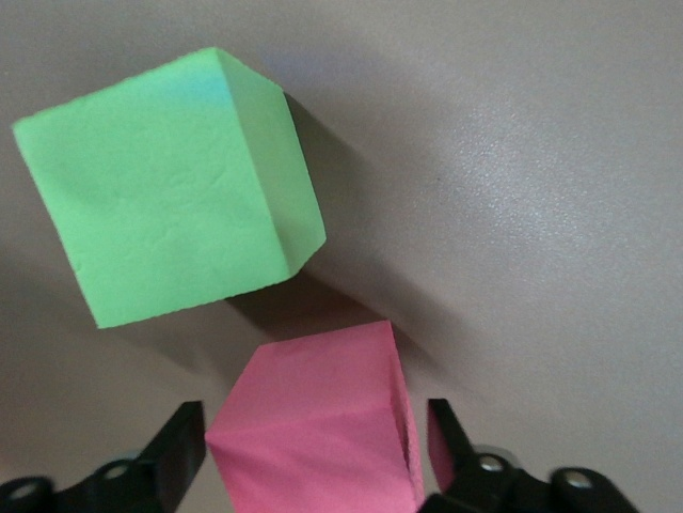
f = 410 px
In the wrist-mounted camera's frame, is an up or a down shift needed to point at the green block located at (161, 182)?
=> Up
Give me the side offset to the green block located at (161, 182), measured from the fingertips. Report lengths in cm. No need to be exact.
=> 3 cm left
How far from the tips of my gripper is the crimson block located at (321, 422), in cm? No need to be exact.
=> 5 cm
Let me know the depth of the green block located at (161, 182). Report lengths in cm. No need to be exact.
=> 10 cm
